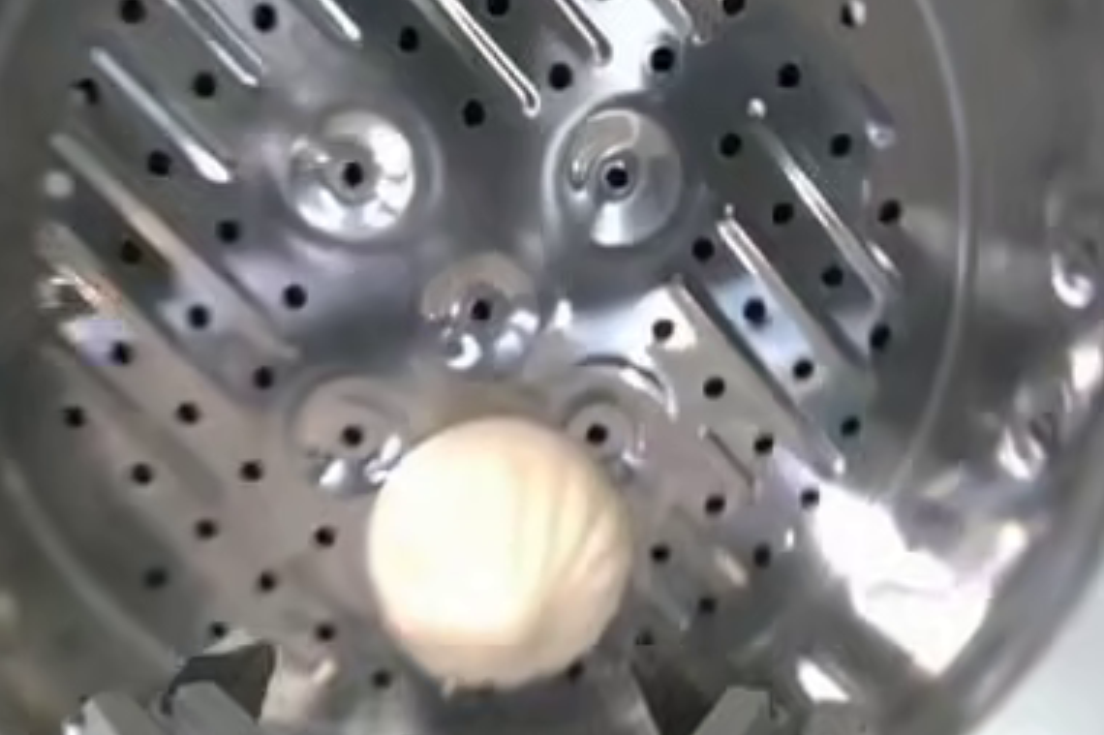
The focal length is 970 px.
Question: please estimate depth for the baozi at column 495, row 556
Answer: Maybe 253 millimetres.

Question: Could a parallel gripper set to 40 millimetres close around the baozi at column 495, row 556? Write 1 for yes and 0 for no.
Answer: 0

